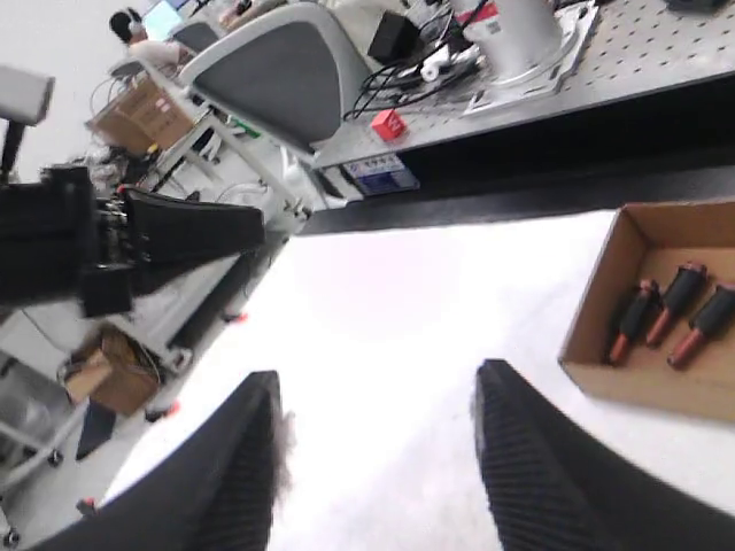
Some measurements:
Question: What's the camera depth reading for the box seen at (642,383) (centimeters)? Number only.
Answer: 35

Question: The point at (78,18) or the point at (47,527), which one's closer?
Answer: point at (47,527)

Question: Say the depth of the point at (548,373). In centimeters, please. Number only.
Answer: 44

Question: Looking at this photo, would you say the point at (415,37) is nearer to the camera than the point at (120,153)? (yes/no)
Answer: yes

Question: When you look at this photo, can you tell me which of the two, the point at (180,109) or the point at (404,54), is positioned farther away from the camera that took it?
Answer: point at (180,109)

